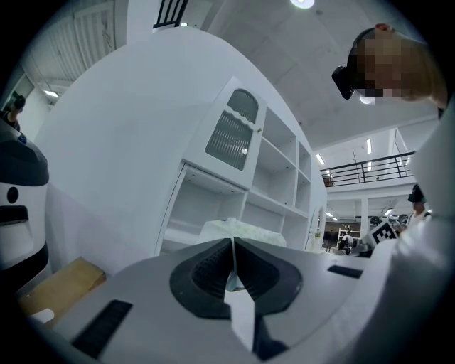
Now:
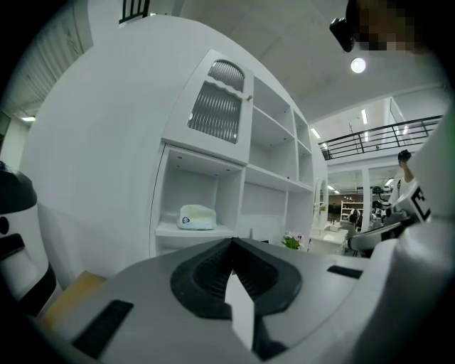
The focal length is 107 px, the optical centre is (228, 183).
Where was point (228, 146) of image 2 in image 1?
[236, 172]
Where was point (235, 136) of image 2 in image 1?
[243, 163]
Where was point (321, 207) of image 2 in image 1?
[316, 234]
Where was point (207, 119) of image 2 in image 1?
[221, 147]
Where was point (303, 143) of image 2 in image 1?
[304, 172]
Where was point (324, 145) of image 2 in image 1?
[327, 172]
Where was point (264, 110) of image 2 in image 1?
[271, 141]
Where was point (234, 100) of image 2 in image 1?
[247, 131]
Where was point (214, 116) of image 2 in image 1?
[227, 144]
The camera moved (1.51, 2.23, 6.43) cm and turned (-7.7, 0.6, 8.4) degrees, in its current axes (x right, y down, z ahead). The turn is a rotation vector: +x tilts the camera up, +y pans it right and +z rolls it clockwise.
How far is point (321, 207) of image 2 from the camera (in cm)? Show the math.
Match in image 1: (316, 234)
Lens distortion: too large to triangulate
Depth by eye: about 119.7 cm
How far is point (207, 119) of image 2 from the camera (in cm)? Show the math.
Match in image 1: (221, 147)
Lens distortion: too large to triangulate
Depth by eye: about 32.6 cm
